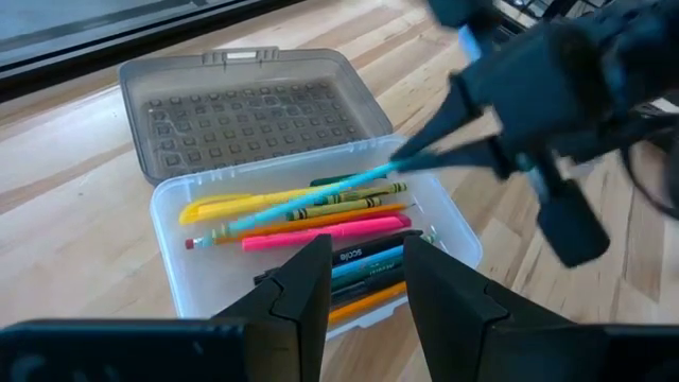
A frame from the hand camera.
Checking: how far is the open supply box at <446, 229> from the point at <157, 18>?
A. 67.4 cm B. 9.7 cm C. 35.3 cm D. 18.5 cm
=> C
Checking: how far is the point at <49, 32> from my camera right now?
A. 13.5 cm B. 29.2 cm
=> B
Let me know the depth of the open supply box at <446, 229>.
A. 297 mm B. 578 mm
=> A
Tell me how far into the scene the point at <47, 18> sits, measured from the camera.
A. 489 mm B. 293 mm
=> B
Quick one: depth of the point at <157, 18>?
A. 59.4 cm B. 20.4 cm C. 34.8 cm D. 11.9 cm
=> C
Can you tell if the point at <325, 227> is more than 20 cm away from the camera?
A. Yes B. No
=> A
